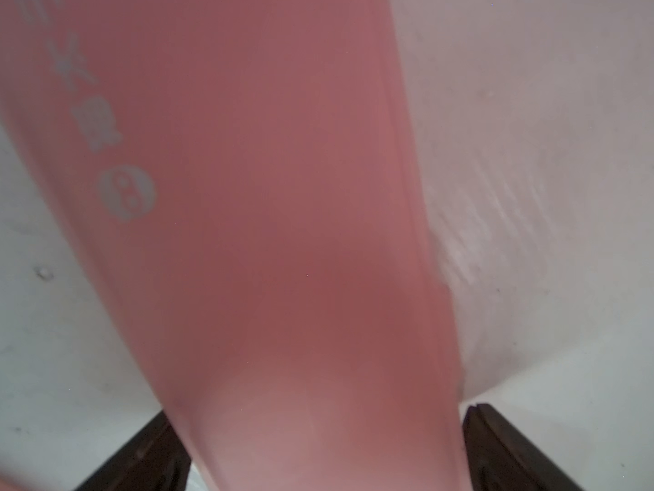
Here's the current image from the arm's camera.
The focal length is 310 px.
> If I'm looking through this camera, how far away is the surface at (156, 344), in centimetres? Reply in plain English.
The camera sees the surface at (156, 344) at a depth of 9.4 centimetres.
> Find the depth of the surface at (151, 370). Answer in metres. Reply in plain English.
Along the camera's viewing axis, the surface at (151, 370) is 0.097 metres out.
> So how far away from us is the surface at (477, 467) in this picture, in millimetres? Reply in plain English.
From the viewpoint of this photo, the surface at (477, 467) is 91 millimetres away.
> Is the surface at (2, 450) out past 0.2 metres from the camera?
no
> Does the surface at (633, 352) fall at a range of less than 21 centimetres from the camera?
yes
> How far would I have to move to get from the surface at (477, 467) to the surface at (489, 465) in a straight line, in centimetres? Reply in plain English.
From the surface at (477, 467) to the surface at (489, 465) it is 0.5 centimetres.
